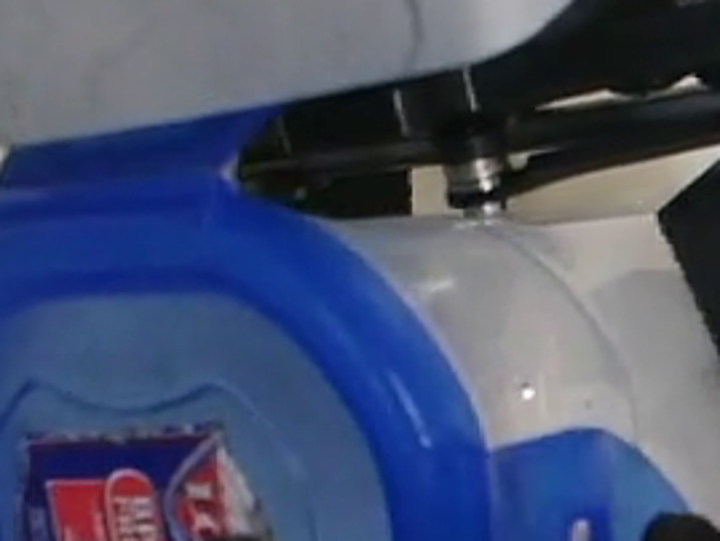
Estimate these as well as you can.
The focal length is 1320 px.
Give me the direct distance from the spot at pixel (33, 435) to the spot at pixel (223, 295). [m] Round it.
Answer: 0.03 m
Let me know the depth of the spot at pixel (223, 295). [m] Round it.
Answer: 0.12 m
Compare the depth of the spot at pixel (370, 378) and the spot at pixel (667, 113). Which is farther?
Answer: The spot at pixel (667, 113)
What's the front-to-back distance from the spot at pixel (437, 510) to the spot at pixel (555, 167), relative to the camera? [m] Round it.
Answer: 0.04 m
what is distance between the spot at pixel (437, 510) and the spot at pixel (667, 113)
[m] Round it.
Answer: 0.06 m
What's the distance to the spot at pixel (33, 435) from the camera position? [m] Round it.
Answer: 0.13 m
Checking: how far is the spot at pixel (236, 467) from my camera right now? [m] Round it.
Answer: 0.12 m
